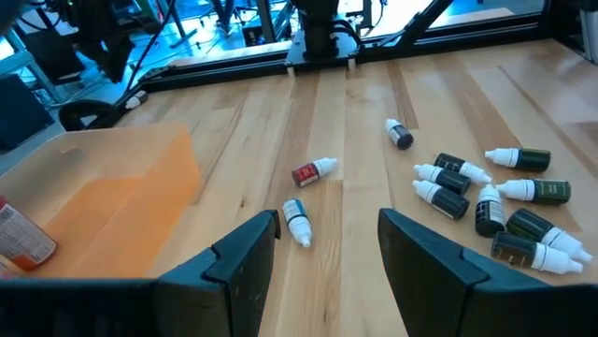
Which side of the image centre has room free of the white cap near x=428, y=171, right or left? left
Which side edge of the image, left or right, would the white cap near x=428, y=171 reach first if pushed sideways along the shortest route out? right
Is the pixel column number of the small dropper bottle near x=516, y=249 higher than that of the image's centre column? yes
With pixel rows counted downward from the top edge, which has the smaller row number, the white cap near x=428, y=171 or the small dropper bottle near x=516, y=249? the white cap
